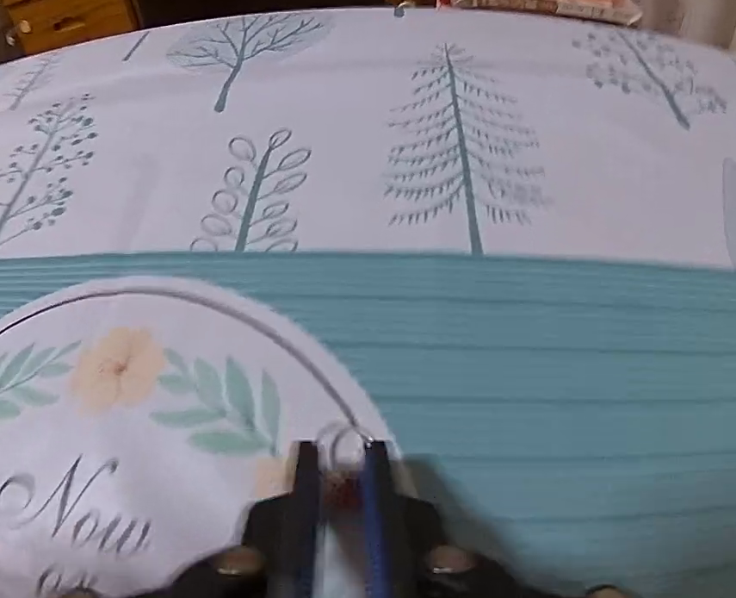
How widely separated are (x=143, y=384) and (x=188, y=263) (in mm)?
49

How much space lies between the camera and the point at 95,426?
143 mm

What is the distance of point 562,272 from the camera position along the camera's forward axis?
0.546 ft

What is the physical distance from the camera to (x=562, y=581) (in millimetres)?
111

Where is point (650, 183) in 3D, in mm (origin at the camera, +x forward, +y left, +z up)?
(190, -116, 48)

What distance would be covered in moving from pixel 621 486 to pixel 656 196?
0.12m

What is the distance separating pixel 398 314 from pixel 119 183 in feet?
0.46

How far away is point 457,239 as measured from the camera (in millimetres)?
177

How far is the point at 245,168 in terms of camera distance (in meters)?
0.21

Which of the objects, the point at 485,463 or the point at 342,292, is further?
the point at 342,292

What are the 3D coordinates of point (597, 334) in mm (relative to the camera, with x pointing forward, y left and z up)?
(151, -71, -10)

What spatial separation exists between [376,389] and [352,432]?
0.01 meters

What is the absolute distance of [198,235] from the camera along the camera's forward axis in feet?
0.61

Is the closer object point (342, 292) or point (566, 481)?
point (566, 481)

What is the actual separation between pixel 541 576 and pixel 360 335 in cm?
8.6

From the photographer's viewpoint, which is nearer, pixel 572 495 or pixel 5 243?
pixel 572 495

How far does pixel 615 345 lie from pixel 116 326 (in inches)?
6.38

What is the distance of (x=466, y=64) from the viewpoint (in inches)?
9.68

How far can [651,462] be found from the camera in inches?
4.97

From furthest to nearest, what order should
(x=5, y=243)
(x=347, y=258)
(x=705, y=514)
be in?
(x=5, y=243), (x=347, y=258), (x=705, y=514)

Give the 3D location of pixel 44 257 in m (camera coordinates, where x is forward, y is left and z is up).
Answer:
(0.188, 0.133, 0.019)

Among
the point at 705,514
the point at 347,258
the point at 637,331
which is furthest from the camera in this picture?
the point at 347,258

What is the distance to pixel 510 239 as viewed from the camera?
0.18m
